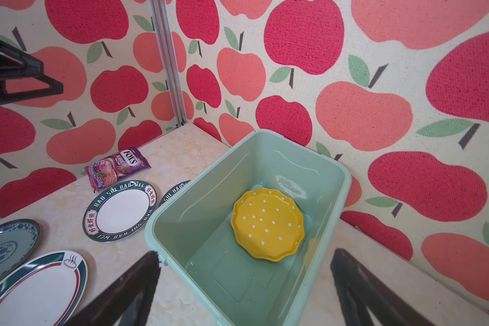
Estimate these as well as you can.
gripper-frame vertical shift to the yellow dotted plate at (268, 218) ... down: 28.7 cm
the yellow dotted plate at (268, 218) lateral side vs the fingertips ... right
